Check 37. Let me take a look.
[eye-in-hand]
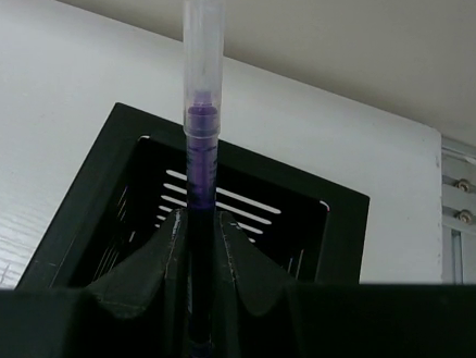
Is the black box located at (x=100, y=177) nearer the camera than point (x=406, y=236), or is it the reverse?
The black box located at (x=100, y=177) is the nearer one.
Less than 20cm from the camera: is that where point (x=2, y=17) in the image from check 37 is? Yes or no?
no
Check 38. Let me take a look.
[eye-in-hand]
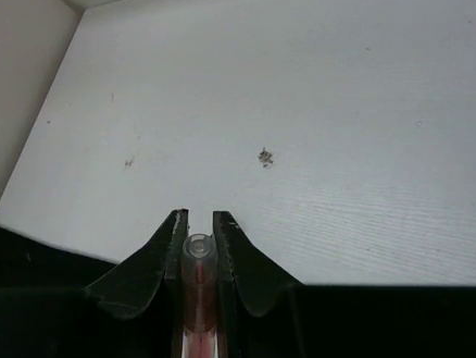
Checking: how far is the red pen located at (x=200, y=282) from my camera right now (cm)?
10.5cm from the camera.
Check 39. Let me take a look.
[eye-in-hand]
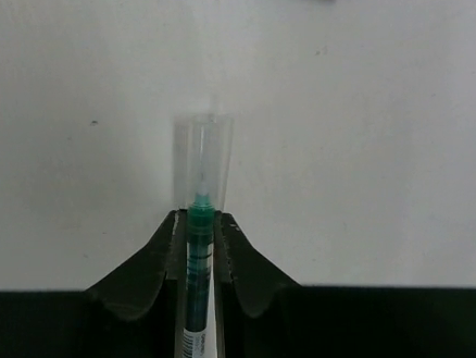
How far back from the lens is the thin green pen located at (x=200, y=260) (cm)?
It's 14.5cm away.
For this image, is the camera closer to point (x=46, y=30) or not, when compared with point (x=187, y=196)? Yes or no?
yes
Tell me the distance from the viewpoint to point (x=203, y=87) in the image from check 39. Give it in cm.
Estimated at 14.2cm.
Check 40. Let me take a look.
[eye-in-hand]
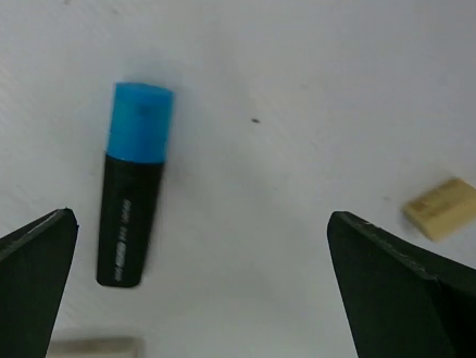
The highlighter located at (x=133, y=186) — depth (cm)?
It's roughly 19.2cm from the lens.
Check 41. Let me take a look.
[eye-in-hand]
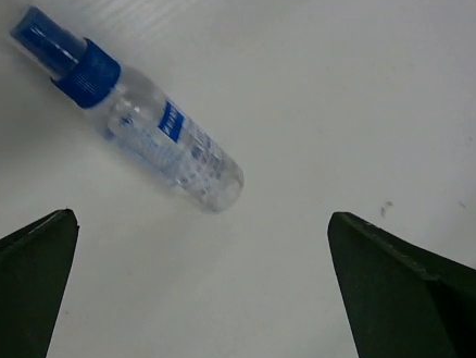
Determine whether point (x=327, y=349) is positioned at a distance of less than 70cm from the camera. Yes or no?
yes
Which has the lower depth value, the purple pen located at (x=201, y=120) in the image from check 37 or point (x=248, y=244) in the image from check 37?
Closer: point (x=248, y=244) in the image from check 37
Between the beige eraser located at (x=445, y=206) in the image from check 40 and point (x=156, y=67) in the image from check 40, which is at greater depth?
The more distant is the beige eraser located at (x=445, y=206) in the image from check 40.
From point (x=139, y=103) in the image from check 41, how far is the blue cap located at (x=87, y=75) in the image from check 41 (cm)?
The distance is about 2.4cm.
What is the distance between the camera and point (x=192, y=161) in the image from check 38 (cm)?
Roughly 47.8cm.
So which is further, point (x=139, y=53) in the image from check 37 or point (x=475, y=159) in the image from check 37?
Point (x=475, y=159) in the image from check 37 is the farther one.
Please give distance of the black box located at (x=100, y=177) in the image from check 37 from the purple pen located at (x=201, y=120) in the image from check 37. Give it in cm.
About 4.3cm.
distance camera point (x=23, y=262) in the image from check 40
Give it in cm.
10.6cm from the camera.
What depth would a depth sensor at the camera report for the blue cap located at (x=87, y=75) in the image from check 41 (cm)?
Depth: 15.3cm.
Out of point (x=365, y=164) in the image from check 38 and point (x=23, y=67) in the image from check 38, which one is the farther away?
It would be point (x=23, y=67) in the image from check 38.
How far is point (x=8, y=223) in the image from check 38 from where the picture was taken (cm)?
Depth: 64.3cm.
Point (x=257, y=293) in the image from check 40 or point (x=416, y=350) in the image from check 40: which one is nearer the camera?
Point (x=416, y=350) in the image from check 40 is nearer the lens.
